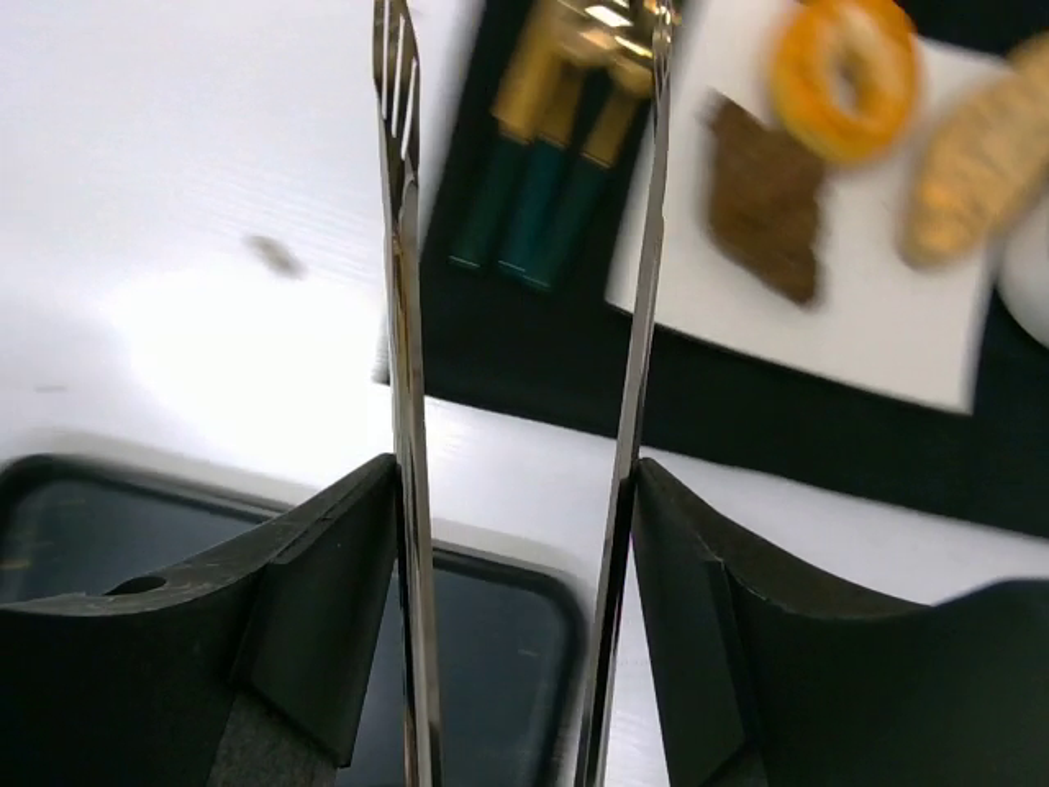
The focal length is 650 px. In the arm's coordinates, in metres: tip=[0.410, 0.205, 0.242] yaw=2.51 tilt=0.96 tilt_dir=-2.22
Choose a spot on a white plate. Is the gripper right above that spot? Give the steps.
White plate: pixel (853, 312)
Where the gripper would land: (519, 456)
Error right in the image ≈ 0.192 m
Error up in the image ≈ 0.085 m
Image right, in the arm's axes = (cos(yaw), sin(yaw)) = (cos(2.51), sin(2.51)) = (-0.807, 0.590)
Image up, in the arm's axes = (-sin(yaw), cos(yaw)) = (-0.590, -0.807)
Move = error right * image right + error up * image up = 0.192 * (-0.807, 0.590) + 0.085 * (-0.590, -0.807) = (-0.205, 0.045) m
Goal = tip + move = (0.410, 0.205) + (-0.205, 0.045) = (0.205, 0.250) m
Length of the move = sqrt((-0.205)^2 + 0.045^2) = 0.210 m
Lined up (within 0.02 m)? 0.210 >= 0.02, so no
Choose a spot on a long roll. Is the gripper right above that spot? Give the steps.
Long roll: pixel (971, 156)
Where the gripper would land: (519, 456)
Error right in the image ≈ 0.242 m
Error up in the image ≈ 0.164 m
Image right, in the arm's axes = (cos(yaw), sin(yaw)) = (cos(2.51), sin(2.51)) = (-0.807, 0.590)
Image up, in the arm's axes = (-sin(yaw), cos(yaw)) = (-0.590, -0.807)
Move = error right * image right + error up * image up = 0.242 * (-0.807, 0.590) + 0.164 * (-0.590, -0.807) = (-0.292, 0.010) m
Goal = tip + move = (0.410, 0.205) + (-0.292, 0.010) = (0.118, 0.215) m
Length of the move = sqrt((-0.292)^2 + 0.010^2) = 0.292 m
Lined up (within 0.02 m)? 0.292 >= 0.02, so no
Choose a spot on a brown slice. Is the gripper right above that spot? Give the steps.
Brown slice: pixel (766, 200)
Where the gripper would land: (519, 456)
Error right in the image ≈ 0.129 m
Error up in the image ≈ 0.137 m
Image right, in the arm's axes = (cos(yaw), sin(yaw)) = (cos(2.51), sin(2.51)) = (-0.807, 0.590)
Image up, in the arm's axes = (-sin(yaw), cos(yaw)) = (-0.590, -0.807)
Move = error right * image right + error up * image up = 0.129 * (-0.807, 0.590) + 0.137 * (-0.590, -0.807) = (-0.185, -0.034) m
Goal = tip + move = (0.410, 0.205) + (-0.185, -0.034) = (0.225, 0.171) m
Length of the move = sqrt((-0.185)^2 + (-0.034)^2) = 0.188 m
Lined up (within 0.02 m)? 0.188 >= 0.02, so no
